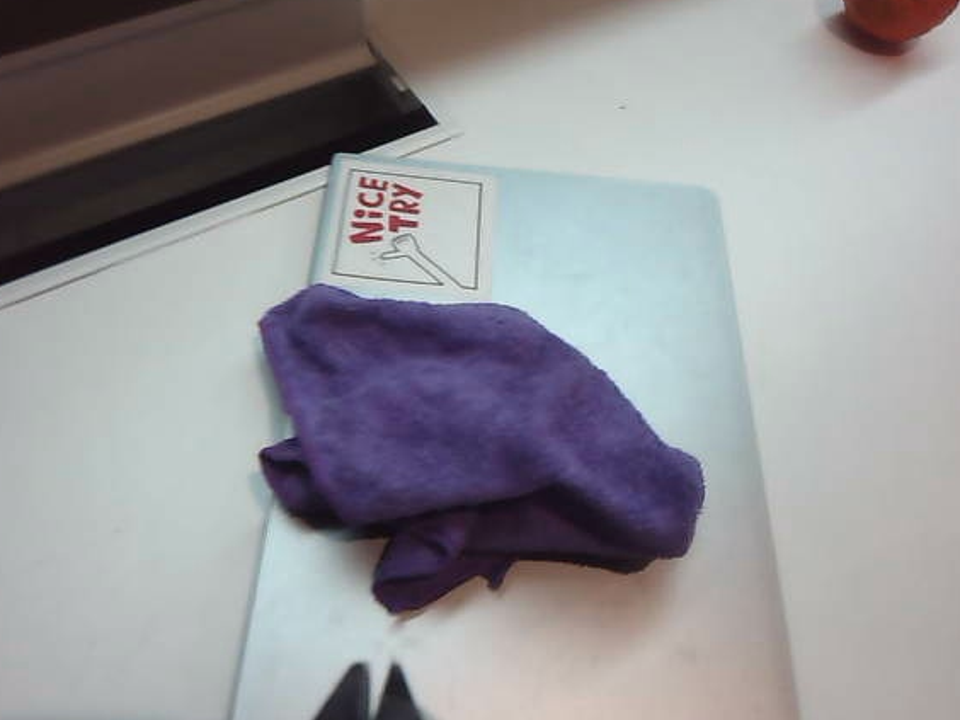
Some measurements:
Q: If the camera moved only as far as the orange fruit @ (892, 7) is away, would it still fall short of the purple rag?
A: no
Q: A gripper starting at the camera moves straight at a fixed speed. Which of the orange fruit @ (892, 7) or the purple rag takes more time to reach?
A: the orange fruit
Q: Splitting the image down the middle and listing items per half, on which half's list, left or right, does the orange fruit @ (892, 7) appear?
A: right
Q: If you're looking at the orange fruit @ (892, 7) in the image and want to look at the purple rag next, which way do you shift your gaze, right or left?
A: left
